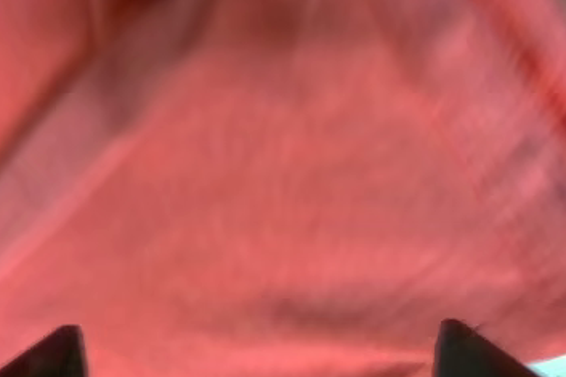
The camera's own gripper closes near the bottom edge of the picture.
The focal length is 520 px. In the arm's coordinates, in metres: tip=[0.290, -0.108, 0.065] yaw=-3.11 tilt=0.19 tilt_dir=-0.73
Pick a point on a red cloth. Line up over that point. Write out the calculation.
Red cloth: at (202, 121)
Going straight down, the gripper lands at: (291, 214)
Offset right in the picture ≈ -0.028 m
Offset up in the picture ≈ 0.030 m
Picture right, in the arm's axes = (cos(yaw), sin(yaw)) = (cos(-3.11), sin(-3.11)) = (-1.000, -0.032)
Picture up, in the arm's axes = (-sin(yaw), cos(yaw)) = (0.032, -1.000)
Move = offset right * picture right + offset up * picture up = -0.028 * (-1.000, -0.032) + 0.030 * (0.032, -1.000) = (0.029, -0.029) m
Goal = tip + move = (0.290, -0.108) + (0.029, -0.029) = (0.319, -0.137) m
Distance to move = sqrt(0.029^2 + (-0.029)^2) = 0.041 m
Already lined up (within 0.02 m)? 0.041 >= 0.02, so no
